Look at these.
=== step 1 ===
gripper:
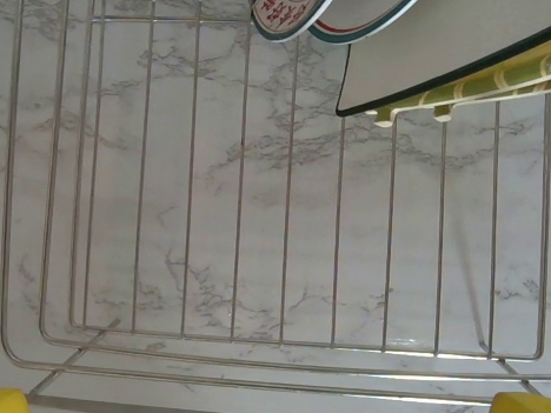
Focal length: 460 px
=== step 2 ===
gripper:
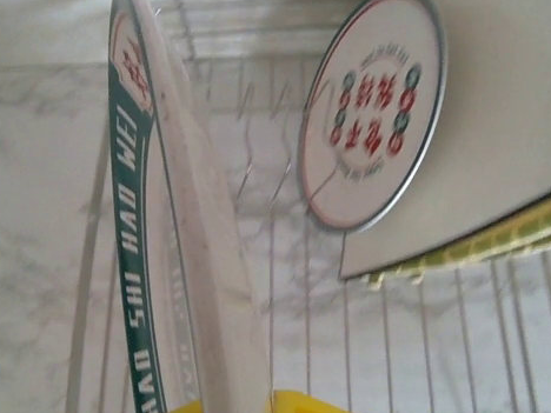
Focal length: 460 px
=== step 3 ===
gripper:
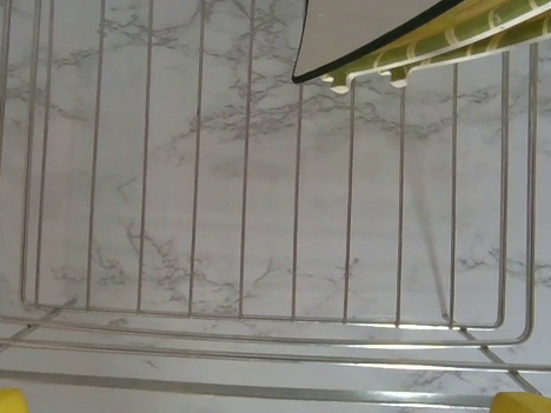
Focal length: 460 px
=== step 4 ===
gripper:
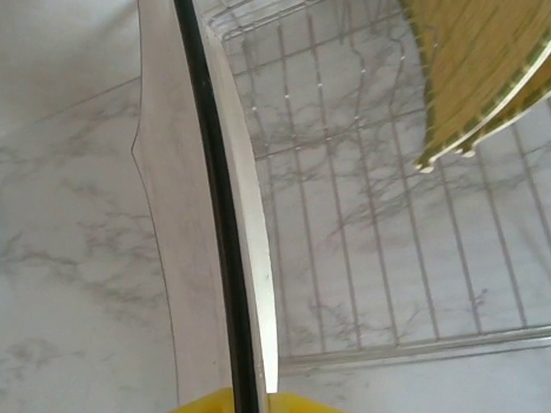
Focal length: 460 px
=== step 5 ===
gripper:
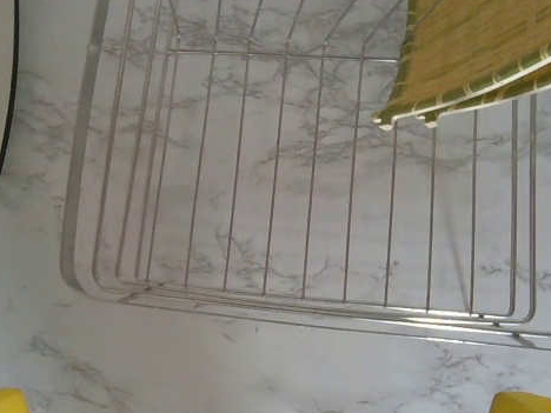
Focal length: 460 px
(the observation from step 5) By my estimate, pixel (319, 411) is 34.6 cm from the camera.
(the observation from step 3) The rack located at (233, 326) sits 28.7 cm from the camera.
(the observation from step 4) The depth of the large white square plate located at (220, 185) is 7.4 cm.
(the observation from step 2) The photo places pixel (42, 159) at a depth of 46.2 cm.
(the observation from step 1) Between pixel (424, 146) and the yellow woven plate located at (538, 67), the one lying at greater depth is pixel (424, 146).
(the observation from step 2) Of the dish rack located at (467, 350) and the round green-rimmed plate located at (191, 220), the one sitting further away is the dish rack.
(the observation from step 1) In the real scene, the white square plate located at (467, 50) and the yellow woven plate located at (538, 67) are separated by 2.9 cm, point to point.
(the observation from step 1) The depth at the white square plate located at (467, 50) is 19.8 cm.
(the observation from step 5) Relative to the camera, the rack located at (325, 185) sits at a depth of 38.6 cm.
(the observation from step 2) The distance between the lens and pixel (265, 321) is 38.8 cm.
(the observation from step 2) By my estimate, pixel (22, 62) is 50.1 cm from the camera.
